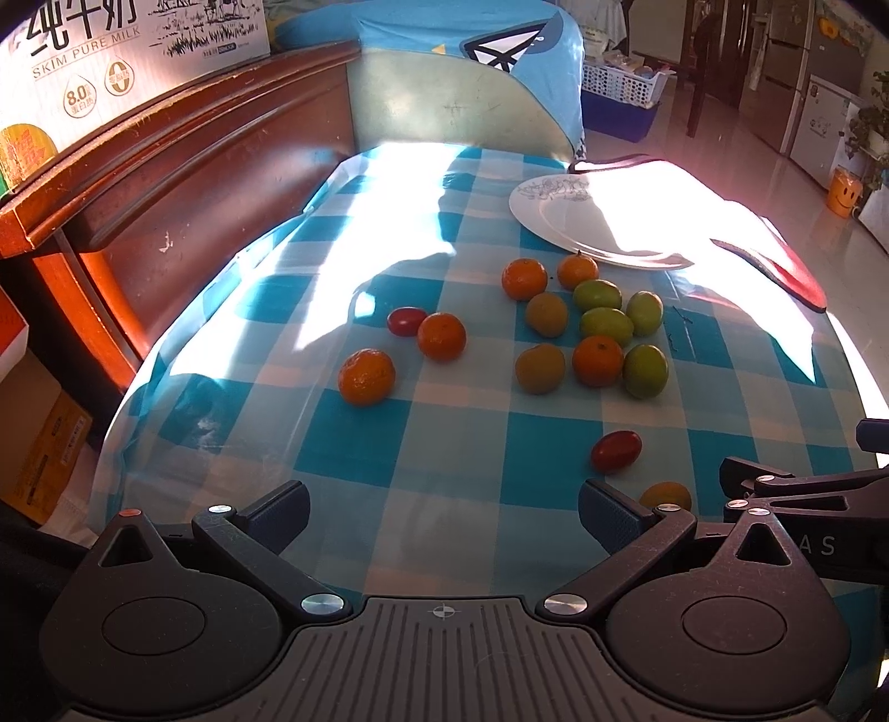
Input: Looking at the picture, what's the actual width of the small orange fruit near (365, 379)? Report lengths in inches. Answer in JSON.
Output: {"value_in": 1.3}
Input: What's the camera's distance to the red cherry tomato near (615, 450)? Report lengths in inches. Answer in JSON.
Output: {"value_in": 7.9}
